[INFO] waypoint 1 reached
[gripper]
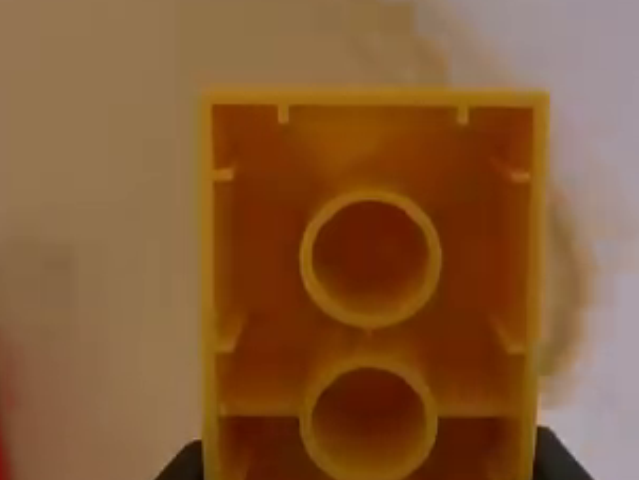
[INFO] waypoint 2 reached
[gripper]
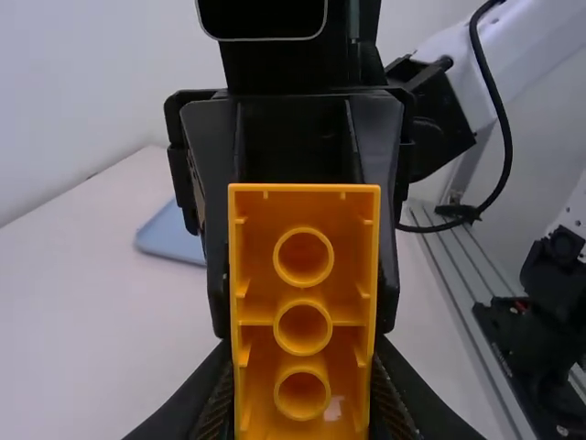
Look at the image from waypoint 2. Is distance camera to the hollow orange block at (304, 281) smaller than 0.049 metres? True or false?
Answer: False
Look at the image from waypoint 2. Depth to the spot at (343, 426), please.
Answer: 0.085 metres
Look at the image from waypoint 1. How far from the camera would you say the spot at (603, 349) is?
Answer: 0.179 metres
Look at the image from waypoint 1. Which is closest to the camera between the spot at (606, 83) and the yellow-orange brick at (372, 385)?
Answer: The yellow-orange brick at (372, 385)
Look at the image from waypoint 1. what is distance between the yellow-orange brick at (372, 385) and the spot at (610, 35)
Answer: 0.119 metres
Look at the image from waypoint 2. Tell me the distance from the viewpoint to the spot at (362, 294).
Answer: 0.081 metres
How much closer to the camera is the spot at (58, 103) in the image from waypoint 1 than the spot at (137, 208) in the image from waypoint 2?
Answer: 0.450 metres
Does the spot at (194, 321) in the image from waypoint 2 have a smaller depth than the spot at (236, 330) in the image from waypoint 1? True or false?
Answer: False
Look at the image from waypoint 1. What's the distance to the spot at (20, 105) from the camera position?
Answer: 0.170 metres
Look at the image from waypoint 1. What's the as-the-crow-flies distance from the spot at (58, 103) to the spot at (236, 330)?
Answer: 0.105 metres
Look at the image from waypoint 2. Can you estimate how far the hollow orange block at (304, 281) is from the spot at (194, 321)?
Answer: 0.382 metres
